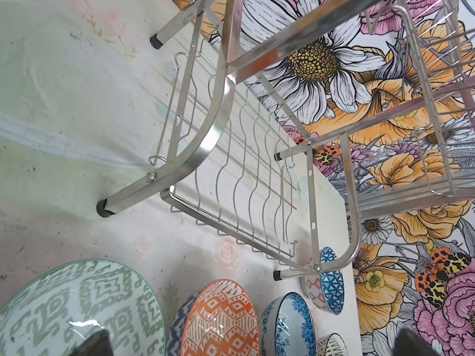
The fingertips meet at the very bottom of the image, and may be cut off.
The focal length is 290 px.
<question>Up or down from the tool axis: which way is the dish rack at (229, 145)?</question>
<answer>down</answer>
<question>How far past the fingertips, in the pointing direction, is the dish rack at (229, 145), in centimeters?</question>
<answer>roughly 38.6 centimeters</answer>
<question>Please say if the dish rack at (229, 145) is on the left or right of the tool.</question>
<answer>left</answer>
